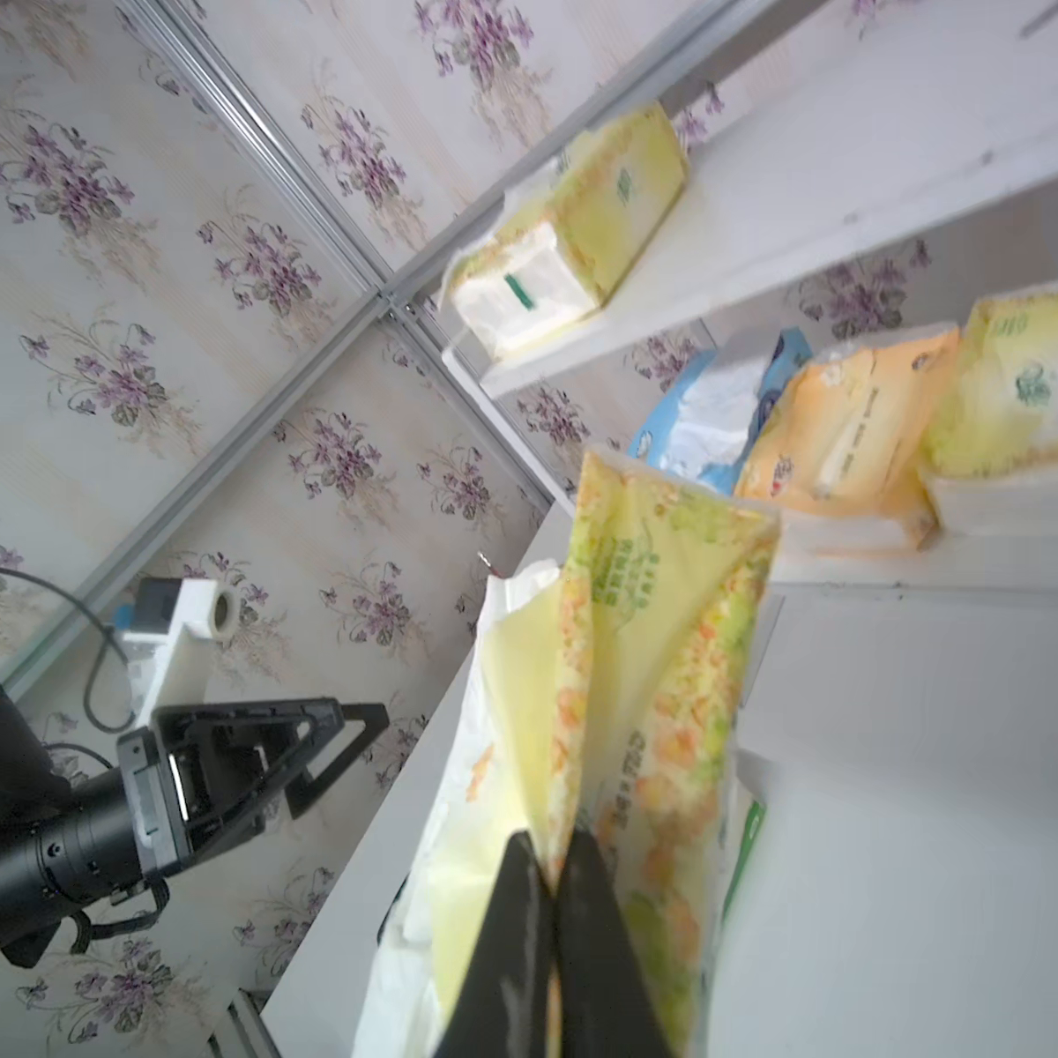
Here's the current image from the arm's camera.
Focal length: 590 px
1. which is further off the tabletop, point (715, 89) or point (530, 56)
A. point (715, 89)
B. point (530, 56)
B.
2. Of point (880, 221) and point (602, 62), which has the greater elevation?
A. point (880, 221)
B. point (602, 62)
B.
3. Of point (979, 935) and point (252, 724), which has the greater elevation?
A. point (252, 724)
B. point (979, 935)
A.
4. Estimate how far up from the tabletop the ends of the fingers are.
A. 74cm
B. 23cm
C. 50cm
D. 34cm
D.
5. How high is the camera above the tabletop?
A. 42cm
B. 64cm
A.
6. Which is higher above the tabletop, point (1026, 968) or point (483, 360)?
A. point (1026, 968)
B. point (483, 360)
B.
